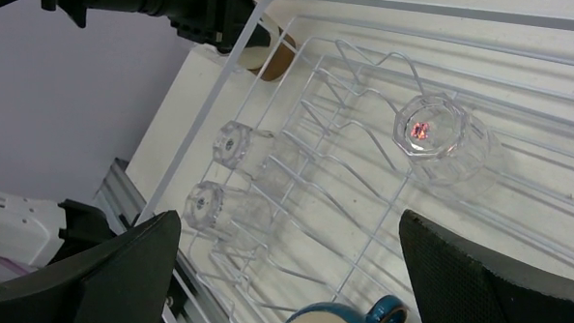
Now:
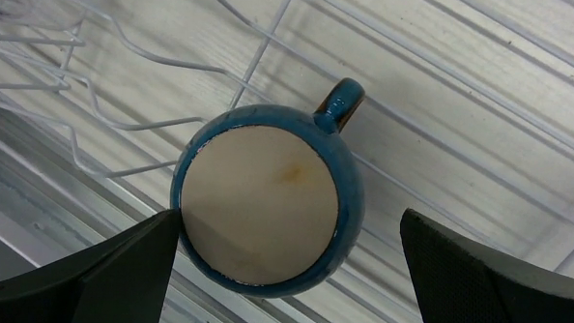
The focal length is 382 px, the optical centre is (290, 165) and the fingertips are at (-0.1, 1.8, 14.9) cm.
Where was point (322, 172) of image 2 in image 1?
out of view
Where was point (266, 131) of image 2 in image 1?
[329, 315]
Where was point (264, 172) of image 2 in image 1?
out of view
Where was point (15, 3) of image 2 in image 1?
[228, 235]
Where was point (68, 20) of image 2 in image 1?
[251, 246]
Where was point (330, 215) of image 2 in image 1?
out of view
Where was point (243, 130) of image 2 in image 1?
[316, 312]
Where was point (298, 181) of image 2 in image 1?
out of view
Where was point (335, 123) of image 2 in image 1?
out of view
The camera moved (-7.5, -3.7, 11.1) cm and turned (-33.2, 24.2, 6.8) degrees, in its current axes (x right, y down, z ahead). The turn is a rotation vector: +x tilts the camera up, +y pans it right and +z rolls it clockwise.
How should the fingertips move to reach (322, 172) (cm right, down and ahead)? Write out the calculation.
Match in image 1: out of view, so can't triangulate
Depth by eye ≈ 14.5 cm
Right of the camera = (x - centre x) × depth / focal length = (322 - 290) × 14.5 / 382 = 1.2 cm
Down from the camera = (y - centre y) × depth / focal length = (172 - 165) × 14.5 / 382 = 0.3 cm
Offset = (right, down, depth) - fingertips = (1.2, 0.3, 14.5) - (-0.1, 1.8, 14.9) = (1.3, -1.5, -0.4) cm
Would the fingertips close on that exact spot? maybe
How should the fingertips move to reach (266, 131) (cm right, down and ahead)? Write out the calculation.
Match in image 1: (329, 315)
Lens distortion: small
Without the rotation = (329, 315) rotated by (33.2, -24.2, -6.8) degrees = (165, 88)
Disparity in x = 165 - 266 = -101 px
Pixels from centre = 165 - 290 = -125 px
Depth = (focal length × move right - pixels from centre × move ahead) / disparity = (382 × (-7.5) - (-125) × 11.1) / (-101) = (-2865 - (-1387.5)) / (-101) = -1477.5 / (-101) = 14.6 cm
Right of the camera = (x - centre x) × depth / focal length = (266 - 290) × 14.6 / 382 = -0.9 cm
Down from the camera = (y - centre y) × depth / focal length = (131 - 165) × 14.6 / 382 = -1.3 cm
Offset = (right, down, depth) - fingertips = (-0.9, -1.3, 14.6) - (-0.1, 1.8, 14.9) = (-0.8, -3.1, -0.3) cm
Would the fingertips close on that exact spot? no
